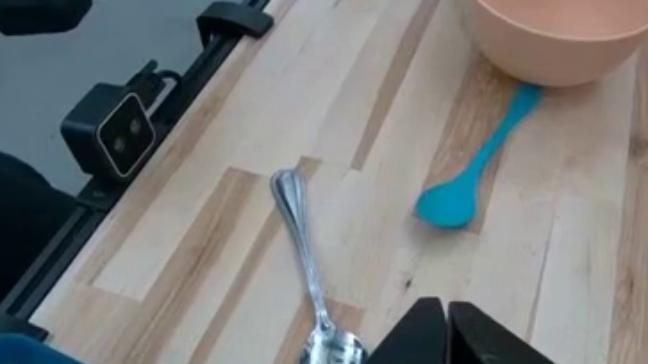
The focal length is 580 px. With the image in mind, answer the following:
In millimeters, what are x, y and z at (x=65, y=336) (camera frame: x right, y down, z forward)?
(-143, 87, 336)

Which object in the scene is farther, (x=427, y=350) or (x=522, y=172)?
(x=522, y=172)

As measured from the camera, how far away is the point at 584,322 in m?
0.320

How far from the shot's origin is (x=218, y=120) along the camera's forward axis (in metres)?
0.442

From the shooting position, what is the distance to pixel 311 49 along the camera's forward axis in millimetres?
490

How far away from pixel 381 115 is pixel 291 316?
0.176 meters

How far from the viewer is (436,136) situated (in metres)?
0.421

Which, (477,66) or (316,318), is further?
(477,66)

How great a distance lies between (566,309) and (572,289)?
0.047 ft

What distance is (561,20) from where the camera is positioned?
1.577 ft

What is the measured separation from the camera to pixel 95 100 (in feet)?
1.248

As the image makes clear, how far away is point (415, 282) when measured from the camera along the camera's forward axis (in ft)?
1.128

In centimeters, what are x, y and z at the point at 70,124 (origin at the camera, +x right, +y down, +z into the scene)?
(-15.0, -3.4, 36.9)

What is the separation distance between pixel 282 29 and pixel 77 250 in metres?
0.249

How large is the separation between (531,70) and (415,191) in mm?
129

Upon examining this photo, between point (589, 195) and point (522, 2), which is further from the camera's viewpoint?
point (522, 2)

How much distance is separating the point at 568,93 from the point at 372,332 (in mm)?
258

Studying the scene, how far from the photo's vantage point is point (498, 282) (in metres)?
0.340

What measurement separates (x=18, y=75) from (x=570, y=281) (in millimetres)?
1867

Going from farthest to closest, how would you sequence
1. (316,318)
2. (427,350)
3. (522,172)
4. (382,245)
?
(522,172)
(382,245)
(316,318)
(427,350)

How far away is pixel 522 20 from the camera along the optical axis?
0.485 meters

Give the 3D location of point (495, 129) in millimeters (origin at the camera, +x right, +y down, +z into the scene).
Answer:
(128, -39, 422)

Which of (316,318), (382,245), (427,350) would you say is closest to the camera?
(427,350)
